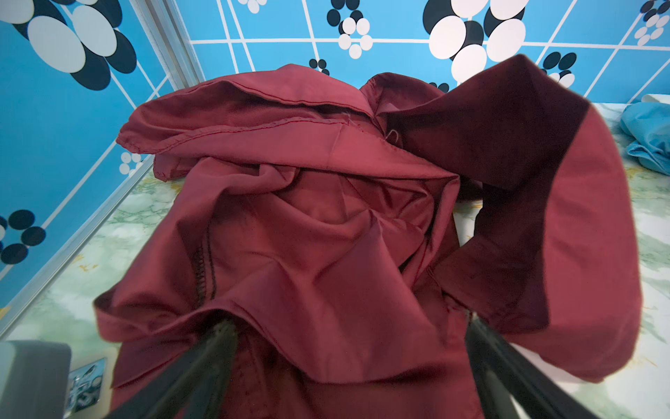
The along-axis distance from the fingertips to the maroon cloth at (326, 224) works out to 6.1 cm.
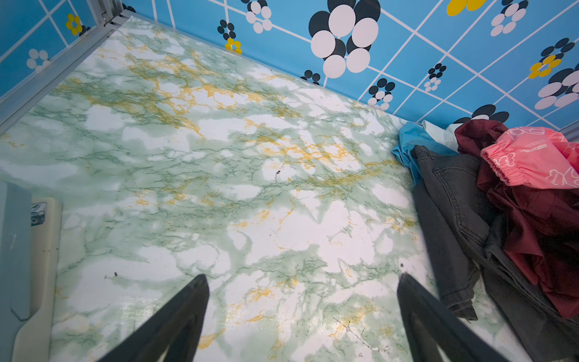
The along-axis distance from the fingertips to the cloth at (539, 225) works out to 17.5 cm.
